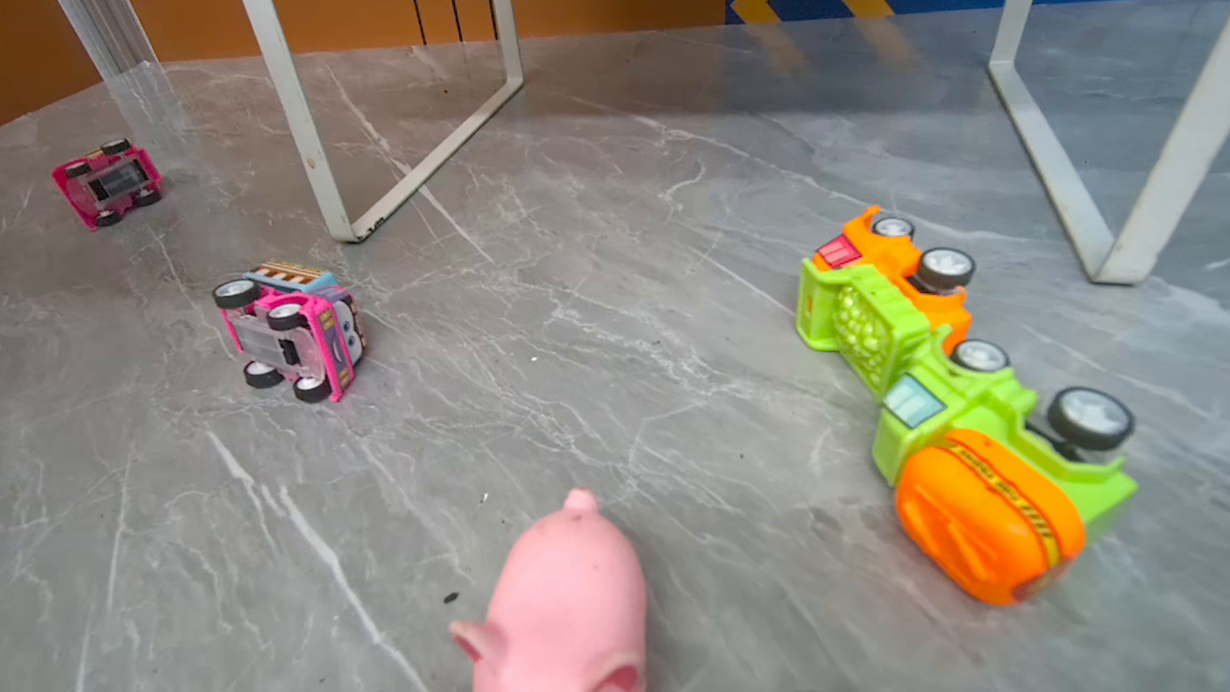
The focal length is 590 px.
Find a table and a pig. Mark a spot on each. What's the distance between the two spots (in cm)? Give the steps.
Table: at (121, 560), depth ≈ 15.3 cm
Pig: at (564, 652), depth ≈ 9.8 cm
Offset across the image ≈ 11.6 cm
Depth offset = 15.3 − 9.8 = 5.5 cm
Distance = √(offset across the image² + depth offset²) = √(11.6² + 5.5²) = 12.8 cm
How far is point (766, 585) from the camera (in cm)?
12.8
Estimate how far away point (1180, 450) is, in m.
0.140
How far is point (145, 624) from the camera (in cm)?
13.9
